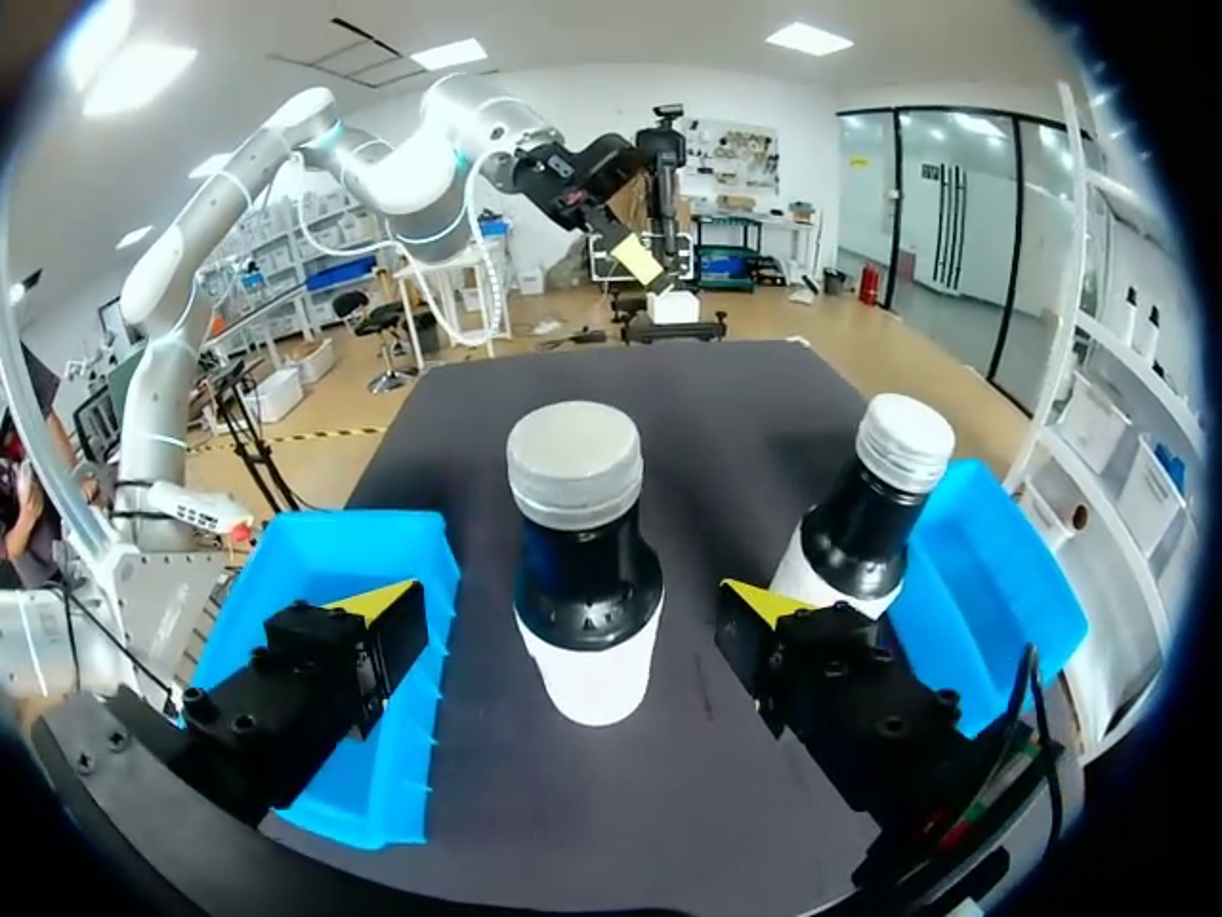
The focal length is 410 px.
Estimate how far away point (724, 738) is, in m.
0.189
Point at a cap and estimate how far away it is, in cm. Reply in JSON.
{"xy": [575, 449], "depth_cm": 10.7}
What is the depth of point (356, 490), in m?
0.402
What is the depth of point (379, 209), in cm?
35.6
